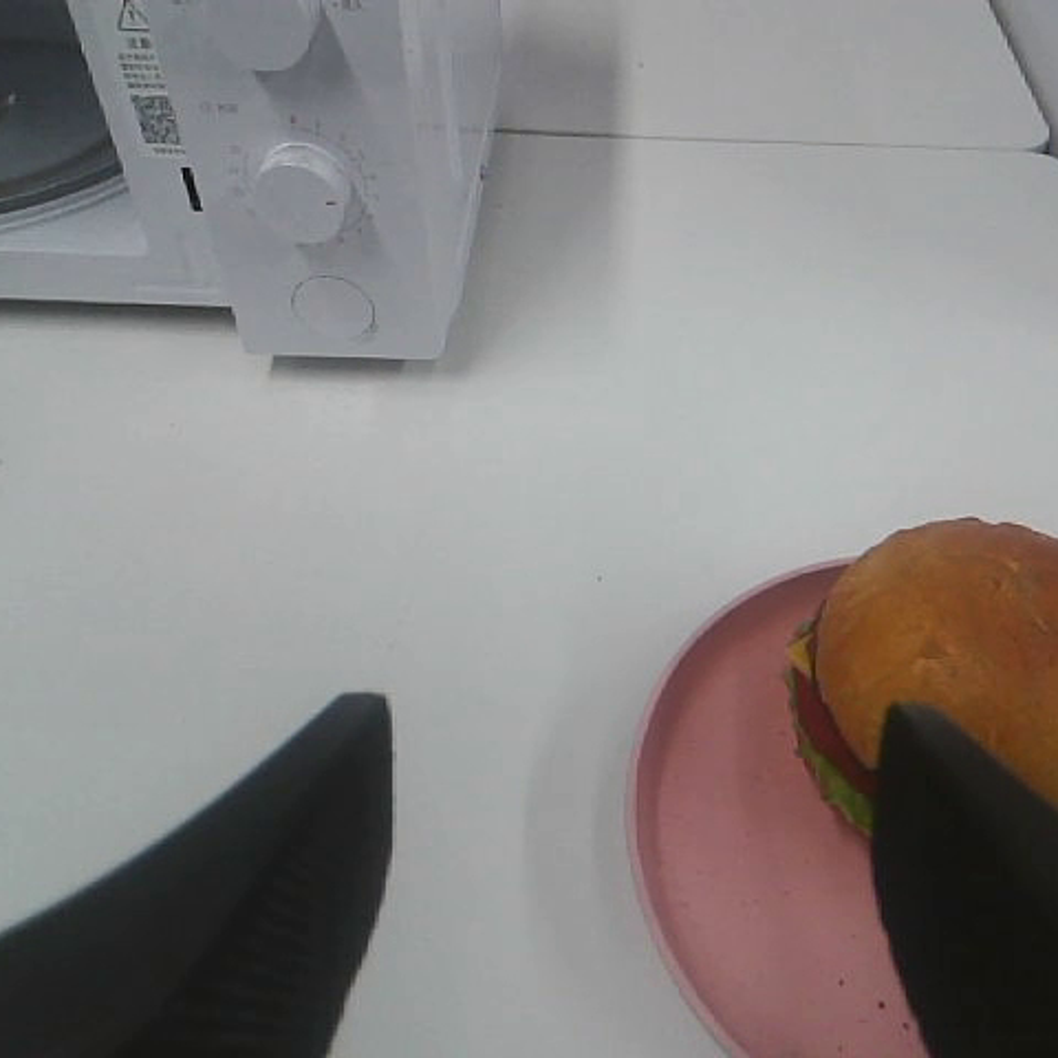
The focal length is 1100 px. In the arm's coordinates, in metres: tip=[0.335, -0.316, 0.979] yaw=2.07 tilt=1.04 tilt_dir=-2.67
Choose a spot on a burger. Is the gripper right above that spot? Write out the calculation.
Burger: pixel (977, 662)
Where the gripper would land: below the picture
Error right in the picture ≈ 0.097 m
Error up in the picture ≈ 0.094 m
Picture right, in the arm's axes = (cos(yaw), sin(yaw)) = (cos(2.07), sin(2.07)) = (-0.479, 0.878)
Picture up, in the arm's axes = (-sin(yaw), cos(yaw)) = (-0.878, -0.479)
Move = error right × picture right + error up × picture up = 0.097 × (-0.479, 0.878) + 0.094 × (-0.878, -0.479) = (-0.129, 0.040) m
New position = tip + move = (0.335, -0.316) + (-0.129, 0.040) = (0.206, -0.276) m
Distance to move = √((-0.129)² + 0.040²) = 0.135 m
Lined up (within 0.02 m)? 0.135 ≥ 0.02, so no
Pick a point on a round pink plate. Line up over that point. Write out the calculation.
Round pink plate: pixel (754, 814)
Where the gripper would land: below the picture
Error right in the picture ≈ 0.049 m
Error up in the picture ≈ 0.088 m
Picture right, in the arm's axes = (cos(yaw), sin(yaw)) = (cos(2.07), sin(2.07)) = (-0.479, 0.878)
Picture up, in the arm's axes = (-sin(yaw), cos(yaw)) = (-0.878, -0.479)
Move = error right × picture right + error up × picture up = 0.049 × (-0.479, 0.878) + 0.088 × (-0.878, -0.479) = (-0.101, 0.001) m
New position = tip + move = (0.335, -0.316) + (-0.101, 0.001) = (0.234, -0.315) m
Distance to move = √((-0.101)² + 0.001²) = 0.101 m
Lined up already (within 0.02 m)? 0.101 ≥ 0.02, so no
